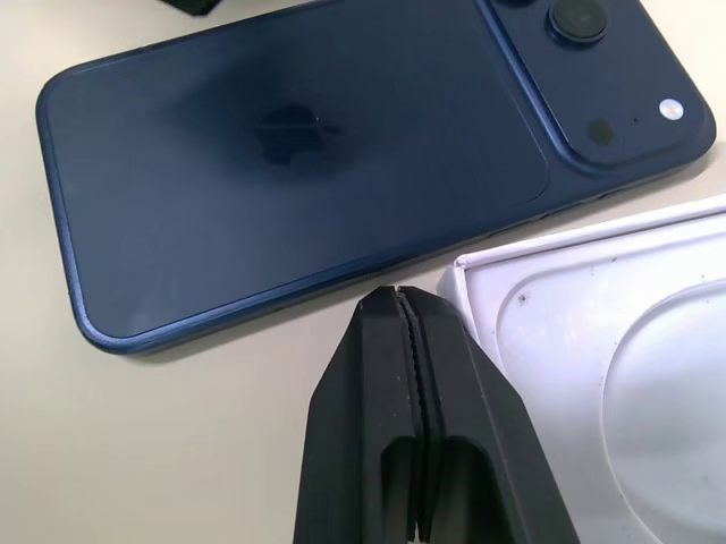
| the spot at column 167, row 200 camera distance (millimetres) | 108 |
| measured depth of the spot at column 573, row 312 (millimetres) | 91 |
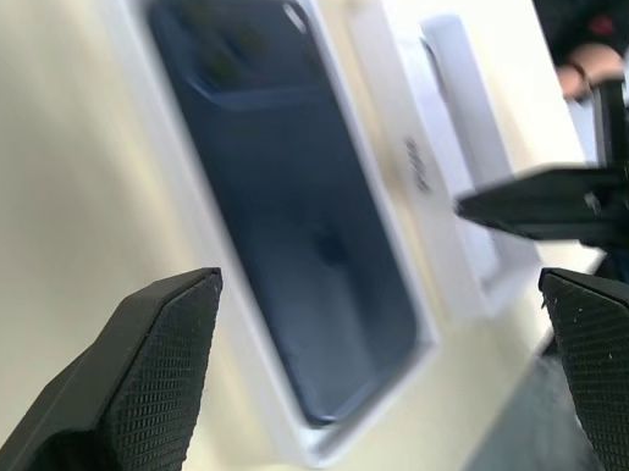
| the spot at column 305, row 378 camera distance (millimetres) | 161 |
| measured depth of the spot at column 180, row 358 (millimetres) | 79 |
